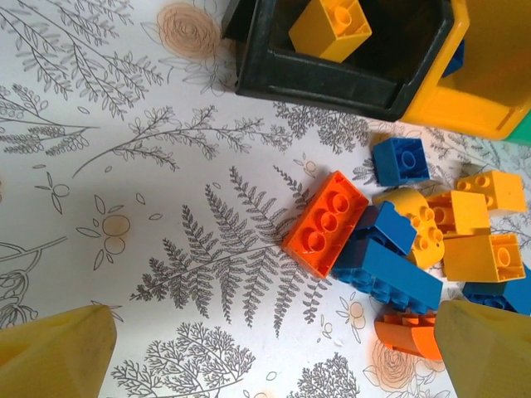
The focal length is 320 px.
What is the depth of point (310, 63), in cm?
18.1
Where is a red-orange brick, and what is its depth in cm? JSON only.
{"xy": [325, 223], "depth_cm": 20.6}
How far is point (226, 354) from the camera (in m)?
0.173
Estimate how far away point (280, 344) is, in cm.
18.6
